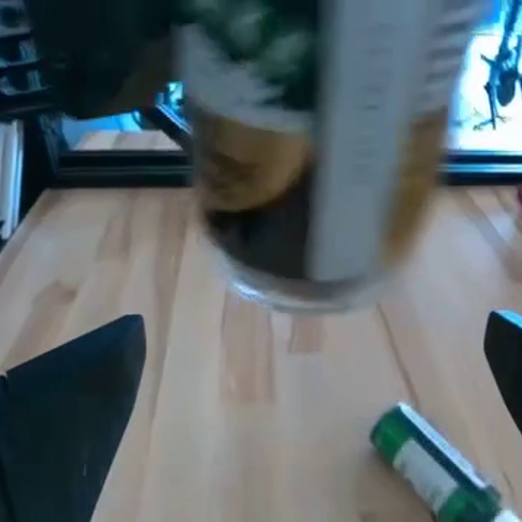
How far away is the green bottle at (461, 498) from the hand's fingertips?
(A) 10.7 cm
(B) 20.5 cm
B

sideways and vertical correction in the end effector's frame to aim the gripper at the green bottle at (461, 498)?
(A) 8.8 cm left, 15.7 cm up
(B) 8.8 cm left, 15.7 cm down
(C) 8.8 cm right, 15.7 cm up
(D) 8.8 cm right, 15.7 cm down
D

